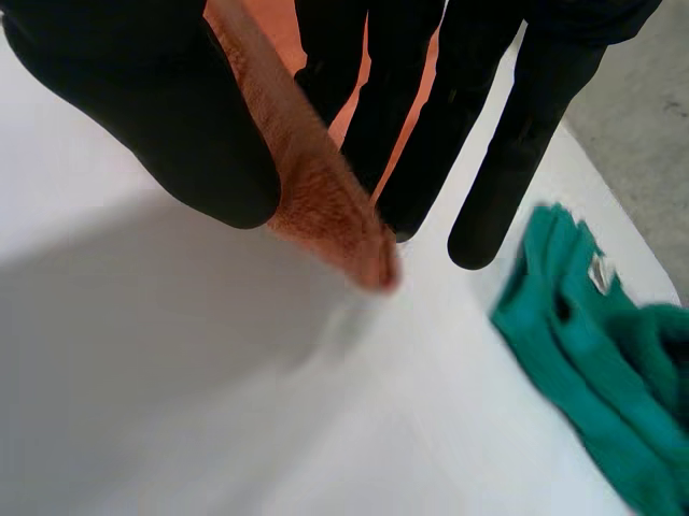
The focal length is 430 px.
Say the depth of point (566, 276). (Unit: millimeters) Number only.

317

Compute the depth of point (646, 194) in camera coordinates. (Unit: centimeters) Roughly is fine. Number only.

57

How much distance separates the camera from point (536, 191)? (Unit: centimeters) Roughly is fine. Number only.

40

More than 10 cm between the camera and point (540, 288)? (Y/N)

Y

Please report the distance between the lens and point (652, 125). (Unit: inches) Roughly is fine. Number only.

21

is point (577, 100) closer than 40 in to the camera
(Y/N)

Y

